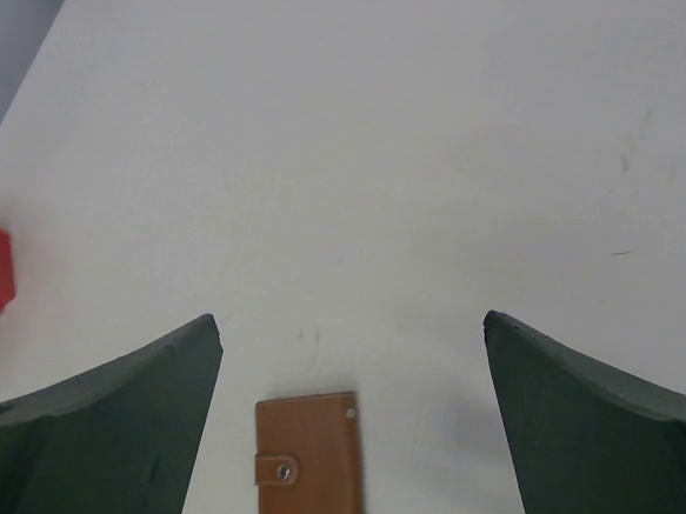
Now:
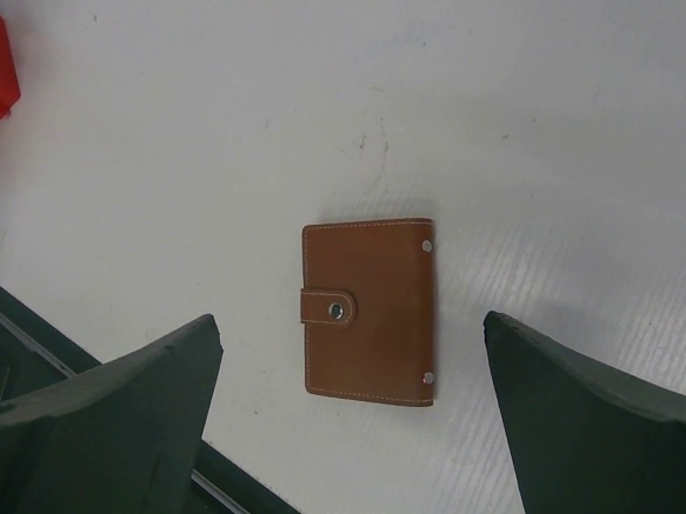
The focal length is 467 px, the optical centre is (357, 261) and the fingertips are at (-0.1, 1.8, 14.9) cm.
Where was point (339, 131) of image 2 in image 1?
[282, 325]
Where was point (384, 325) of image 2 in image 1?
[322, 480]
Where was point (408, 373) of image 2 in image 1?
out of view
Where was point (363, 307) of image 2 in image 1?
[304, 467]
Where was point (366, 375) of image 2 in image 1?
out of view
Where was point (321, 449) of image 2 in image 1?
out of view
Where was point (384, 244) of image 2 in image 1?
[318, 413]
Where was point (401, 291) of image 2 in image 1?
[333, 451]
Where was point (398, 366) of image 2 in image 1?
out of view
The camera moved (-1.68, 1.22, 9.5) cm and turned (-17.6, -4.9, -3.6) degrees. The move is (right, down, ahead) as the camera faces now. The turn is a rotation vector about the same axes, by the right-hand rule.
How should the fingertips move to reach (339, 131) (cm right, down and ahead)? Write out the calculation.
Match in image 1: (282, 325)
Lens distortion: small
With the camera's turn undone = (282, 325) rotated by (17.6, 4.9, 3.6) degrees = (323, 177)
Parallax in y = 177 - 131 = 46 px
Pixels from centre = 177 - 261 = -84 px
Depth = (focal length * move down - pixels from centre * move ahead) / parallax = (467 * 1.22 - (-84) * 9.5) / 46 = (569.74 - (-798)) / 46 = 1367.74 / 46 = 29.7 cm
Right of the camera = (x - centre x) * depth / focal length = (339 - 357) * 29.7 / 467 = -1.1 cm
Down from the camera = (y - centre y) * depth / focal length = (131 - 261) * 29.7 / 467 = -8.3 cm
Offset = (right, down, depth) - fingertips = (-1.1, -8.3, 29.7) - (-0.1, 1.8, 14.9) = (-1.0, -10.1, 14.8) cm
Would the fingertips close on that exact spot? no
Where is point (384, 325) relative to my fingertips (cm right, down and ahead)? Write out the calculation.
Match in image 1: (322, 480)
Lens distortion: small
With the camera's turn undone = (322, 480) rotated by (17.6, 4.9, 3.6) degrees = (355, 321)
Parallax in x = 355 - 384 = -29 px
Pixels from centre = 355 - 357 = -2 px
Depth = (focal length * move right - pixels from centre * move ahead) / parallax = (467 * (-1.68) - (-2) * 9.5) / (-29) = (-784.56 - (-19)) / (-29) = -765.56 / (-29) = 26.4 cm
Right of the camera = (x - centre x) * depth / focal length = (384 - 357) * 26.4 / 467 = 1.5 cm
Down from the camera = (y - centre y) * depth / focal length = (325 - 261) * 26.4 / 467 = 3.6 cm
Offset = (right, down, depth) - fingertips = (1.5, 3.6, 26.4) - (-0.1, 1.8, 14.9) = (1.6, 1.8, 11.5) cm
Would the fingertips close on that exact spot? no
